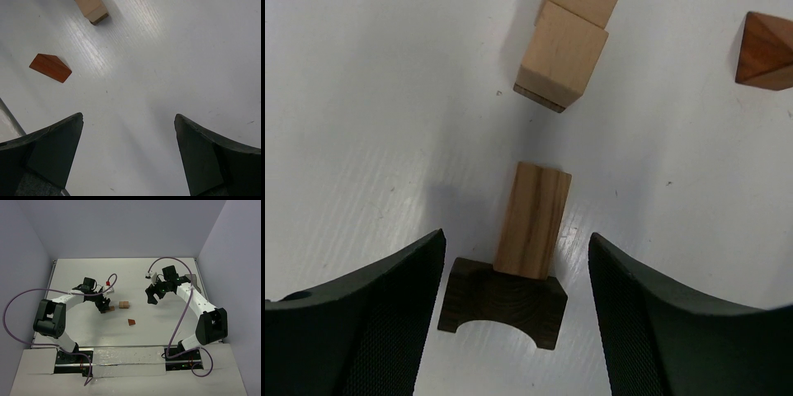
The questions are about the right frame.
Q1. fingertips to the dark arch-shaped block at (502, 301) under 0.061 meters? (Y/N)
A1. Y.

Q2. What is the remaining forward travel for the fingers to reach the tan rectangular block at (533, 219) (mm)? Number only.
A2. 20

